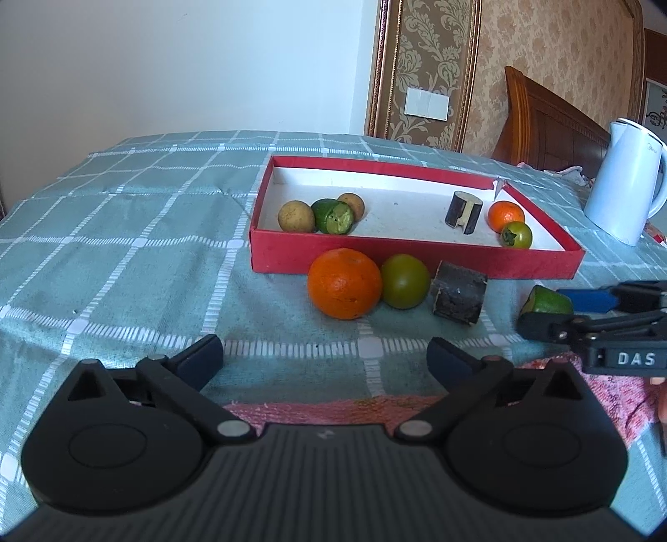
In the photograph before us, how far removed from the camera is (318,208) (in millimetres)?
250

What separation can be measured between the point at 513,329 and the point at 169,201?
13.33 inches

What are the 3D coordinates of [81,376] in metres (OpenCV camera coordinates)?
(-0.075, 0.035, 0.070)

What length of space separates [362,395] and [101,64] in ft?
3.16

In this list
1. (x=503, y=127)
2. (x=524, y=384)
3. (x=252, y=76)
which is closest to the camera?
(x=524, y=384)

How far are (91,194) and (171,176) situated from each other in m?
0.11

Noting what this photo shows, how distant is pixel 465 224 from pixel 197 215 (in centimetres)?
26.4

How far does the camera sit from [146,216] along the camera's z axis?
269 mm

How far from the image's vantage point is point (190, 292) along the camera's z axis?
18.8cm

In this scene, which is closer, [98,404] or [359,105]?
[98,404]

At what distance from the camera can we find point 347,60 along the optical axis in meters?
0.79

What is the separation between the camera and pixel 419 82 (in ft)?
2.65

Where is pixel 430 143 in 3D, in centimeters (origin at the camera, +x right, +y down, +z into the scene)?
(35.0, -40.1, 94.0)

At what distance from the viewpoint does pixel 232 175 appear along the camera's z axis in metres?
0.37

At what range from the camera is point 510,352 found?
16.5cm

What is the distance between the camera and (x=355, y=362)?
156 mm

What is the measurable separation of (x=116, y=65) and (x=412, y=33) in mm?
849

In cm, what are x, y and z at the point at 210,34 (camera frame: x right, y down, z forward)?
(-30.8, -61.5, 62.4)

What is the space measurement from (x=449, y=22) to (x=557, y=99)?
796 millimetres

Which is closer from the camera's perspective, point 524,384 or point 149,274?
point 524,384

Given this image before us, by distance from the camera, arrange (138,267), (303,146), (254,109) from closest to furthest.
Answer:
(138,267) < (303,146) < (254,109)

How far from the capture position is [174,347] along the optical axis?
149 millimetres

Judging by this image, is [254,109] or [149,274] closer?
[149,274]
